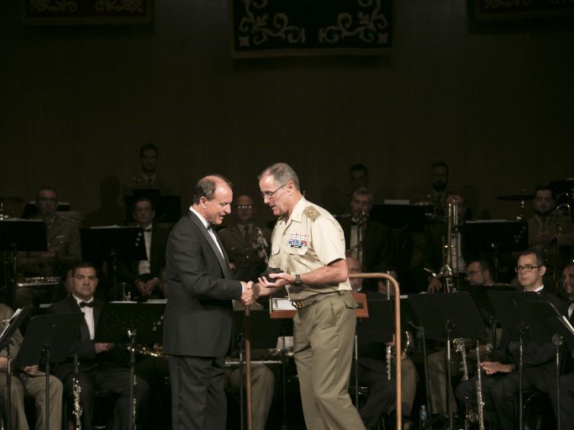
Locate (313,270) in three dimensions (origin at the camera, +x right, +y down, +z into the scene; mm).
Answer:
(166, 351, 11493)

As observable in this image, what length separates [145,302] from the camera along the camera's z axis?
13940 millimetres

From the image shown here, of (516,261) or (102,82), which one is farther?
(102,82)

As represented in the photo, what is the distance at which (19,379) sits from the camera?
14567 mm

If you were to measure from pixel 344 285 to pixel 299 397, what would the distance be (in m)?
5.29

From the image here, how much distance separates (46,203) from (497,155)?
754 centimetres

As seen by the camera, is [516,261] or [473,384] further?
[516,261]

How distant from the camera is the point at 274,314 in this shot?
12.5 meters

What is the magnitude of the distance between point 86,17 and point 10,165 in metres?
2.42

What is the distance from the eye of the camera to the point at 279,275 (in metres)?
11.2

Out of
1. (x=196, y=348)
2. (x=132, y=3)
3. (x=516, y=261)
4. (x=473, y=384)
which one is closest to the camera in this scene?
(x=196, y=348)

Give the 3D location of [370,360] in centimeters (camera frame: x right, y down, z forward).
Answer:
(72, 127, 1570)

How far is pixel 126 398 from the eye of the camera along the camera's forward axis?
14.9 metres

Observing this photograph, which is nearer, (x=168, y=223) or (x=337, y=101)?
(x=168, y=223)

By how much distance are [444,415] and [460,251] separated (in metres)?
6.37

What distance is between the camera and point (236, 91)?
25.7 metres

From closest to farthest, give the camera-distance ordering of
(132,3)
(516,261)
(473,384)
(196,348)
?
(196,348) < (473,384) < (516,261) < (132,3)

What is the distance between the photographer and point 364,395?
15.3 metres

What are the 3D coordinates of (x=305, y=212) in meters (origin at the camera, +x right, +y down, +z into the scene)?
(0.12, -0.02, 11.60)

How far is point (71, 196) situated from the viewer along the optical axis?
25531 mm

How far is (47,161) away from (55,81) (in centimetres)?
115

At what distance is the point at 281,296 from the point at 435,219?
25.7 ft

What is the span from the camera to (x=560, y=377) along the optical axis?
14.2 meters
